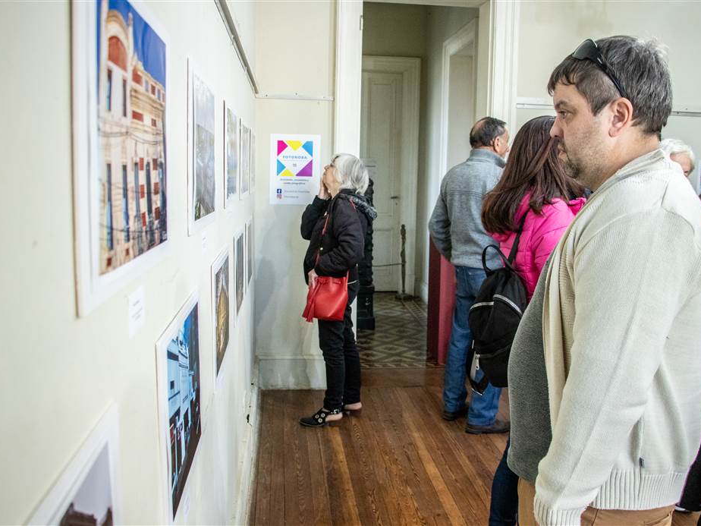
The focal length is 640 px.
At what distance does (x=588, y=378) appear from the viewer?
3.76ft

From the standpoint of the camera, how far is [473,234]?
376cm

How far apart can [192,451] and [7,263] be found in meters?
1.01

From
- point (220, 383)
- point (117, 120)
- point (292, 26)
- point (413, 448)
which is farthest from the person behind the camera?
point (292, 26)

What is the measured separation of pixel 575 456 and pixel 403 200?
23.5ft

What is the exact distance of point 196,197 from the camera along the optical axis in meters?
1.44

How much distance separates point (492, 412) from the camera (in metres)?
4.00

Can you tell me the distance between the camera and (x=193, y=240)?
4.67 ft

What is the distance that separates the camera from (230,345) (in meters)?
2.45

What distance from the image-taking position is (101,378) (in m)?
0.71

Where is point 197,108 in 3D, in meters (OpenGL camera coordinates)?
(-0.34, 0.34, -1.44)

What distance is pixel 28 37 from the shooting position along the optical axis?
1.64ft

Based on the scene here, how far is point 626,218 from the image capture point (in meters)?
1.13

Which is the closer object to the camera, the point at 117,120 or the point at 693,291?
the point at 117,120

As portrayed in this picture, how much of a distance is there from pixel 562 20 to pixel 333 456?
354 centimetres

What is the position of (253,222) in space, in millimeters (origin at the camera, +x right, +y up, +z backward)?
(-668, 276, -4408)

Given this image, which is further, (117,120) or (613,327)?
(613,327)

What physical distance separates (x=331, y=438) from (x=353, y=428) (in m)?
0.20

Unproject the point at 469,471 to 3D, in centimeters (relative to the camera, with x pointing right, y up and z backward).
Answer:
(64, -113, -345)

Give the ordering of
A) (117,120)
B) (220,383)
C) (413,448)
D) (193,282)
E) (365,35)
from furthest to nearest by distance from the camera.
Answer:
(365,35), (413,448), (220,383), (193,282), (117,120)

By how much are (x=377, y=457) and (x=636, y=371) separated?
2656 millimetres

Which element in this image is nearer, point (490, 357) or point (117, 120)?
point (117, 120)

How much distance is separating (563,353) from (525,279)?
1.28 m
